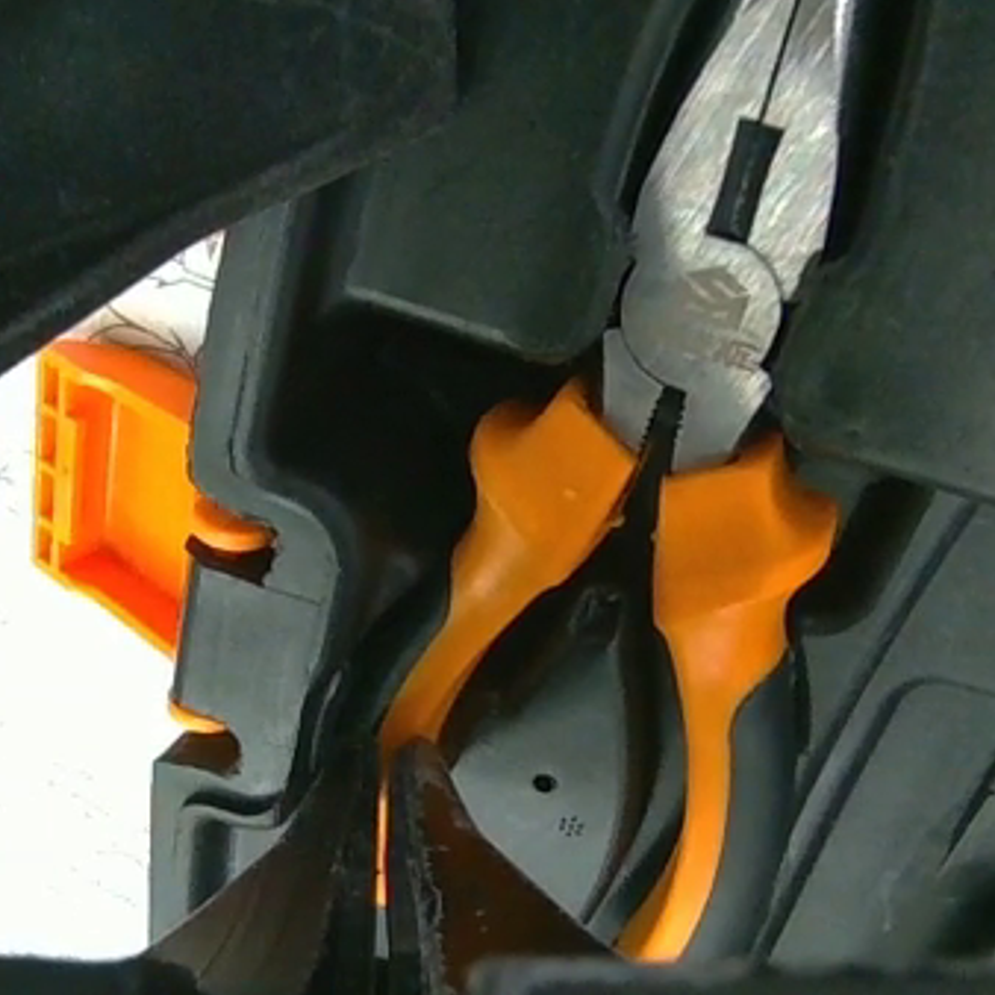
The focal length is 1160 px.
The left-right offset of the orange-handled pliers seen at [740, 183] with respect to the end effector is 32 millimeters right.
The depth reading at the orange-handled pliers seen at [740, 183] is 103 millimeters.
